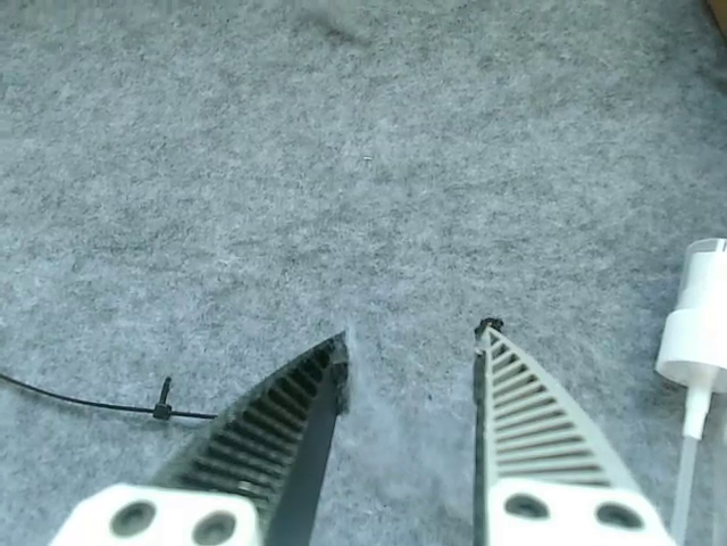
- Hey, which is nearer the camera, the spot at (665,59) or the spot at (334,502)? Reply in plain English.
- The spot at (665,59) and the spot at (334,502) differ in depth, and the closer of them is the spot at (334,502).
- How far is the spot at (81,367) from me, looking through this camera? Measure in inches. Reply in plain English.
- The z-distance from the camera to the spot at (81,367) is 7.3 inches.
- Compute the depth of the spot at (233,276) in camera coordinates. Measure in inches. Reply in plain English.
- From where the picture was taken, the spot at (233,276) is about 7.5 inches away.
- For this image, is the spot at (225,35) less than 13 inches away from the camera? True or false?
- true
